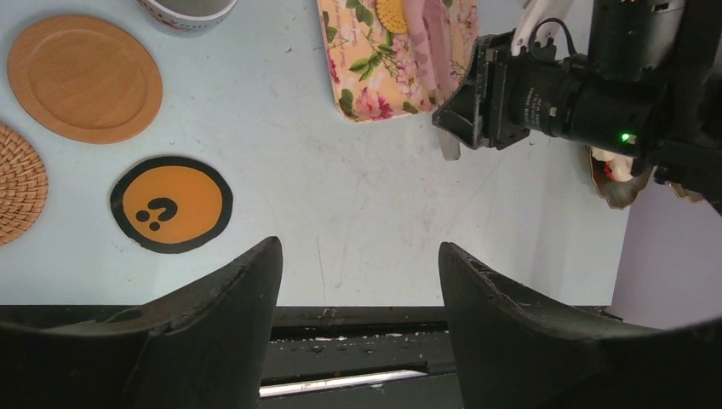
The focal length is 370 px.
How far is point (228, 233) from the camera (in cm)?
33.3
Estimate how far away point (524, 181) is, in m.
0.552
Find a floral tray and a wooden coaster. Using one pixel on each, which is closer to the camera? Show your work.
Floral tray: at (380, 93), depth ≈ 39.8 cm
Wooden coaster: at (83, 76), depth ≈ 26.1 cm
Comparison: 26.1 < 39.8
Answer: wooden coaster
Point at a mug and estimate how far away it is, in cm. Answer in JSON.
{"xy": [184, 17], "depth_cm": 22.1}
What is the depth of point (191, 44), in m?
0.299
